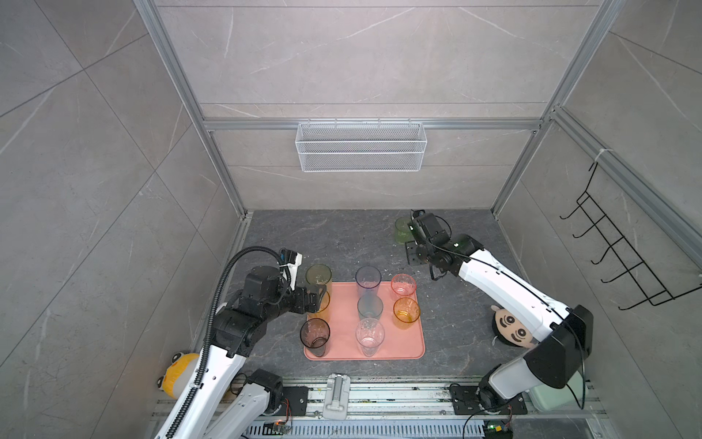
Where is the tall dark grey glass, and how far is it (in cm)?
(314, 337), 83.3 cm
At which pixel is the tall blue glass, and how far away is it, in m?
(368, 277), 0.880 m
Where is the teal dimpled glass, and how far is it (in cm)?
(370, 306), 88.4 cm
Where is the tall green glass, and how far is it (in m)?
(321, 273), 0.883 m
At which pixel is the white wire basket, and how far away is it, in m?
(347, 152), 0.957 m
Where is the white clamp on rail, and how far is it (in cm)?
(335, 407), 71.9 cm
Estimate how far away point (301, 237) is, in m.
1.140
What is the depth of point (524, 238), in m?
1.103
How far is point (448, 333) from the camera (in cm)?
88.1
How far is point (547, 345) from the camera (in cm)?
42.6
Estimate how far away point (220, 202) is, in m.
1.099
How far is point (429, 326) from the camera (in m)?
0.889
